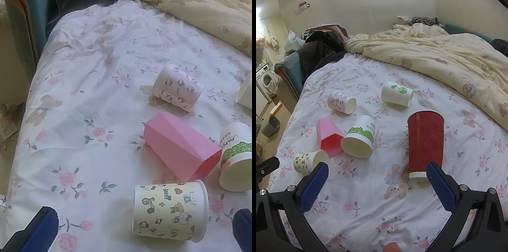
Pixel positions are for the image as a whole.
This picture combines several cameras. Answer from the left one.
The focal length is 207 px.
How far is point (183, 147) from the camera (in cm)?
23.5
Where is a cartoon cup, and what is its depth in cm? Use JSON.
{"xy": [170, 212], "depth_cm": 18.6}
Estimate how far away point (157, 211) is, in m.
0.187
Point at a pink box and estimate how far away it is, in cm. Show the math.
Location: (182, 144)
Opposite edges: (165, 164), (192, 127)
Apparent span = √((192 - 165)² + (164 - 127)²) = 46 px
True span ≈ 5.7 cm
Depth = focal length · true span / apparent span = 207 · 5.7 / 46 = 25.7 cm
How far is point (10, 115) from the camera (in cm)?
87.8
